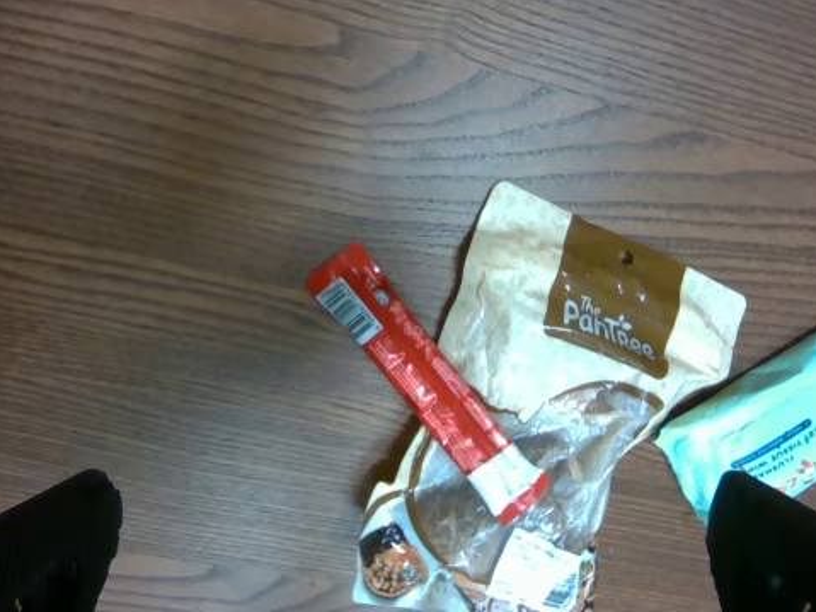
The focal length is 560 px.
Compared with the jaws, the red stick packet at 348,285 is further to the left in the image.
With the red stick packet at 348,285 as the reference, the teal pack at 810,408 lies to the right in the picture.
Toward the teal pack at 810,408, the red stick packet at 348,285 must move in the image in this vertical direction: down.
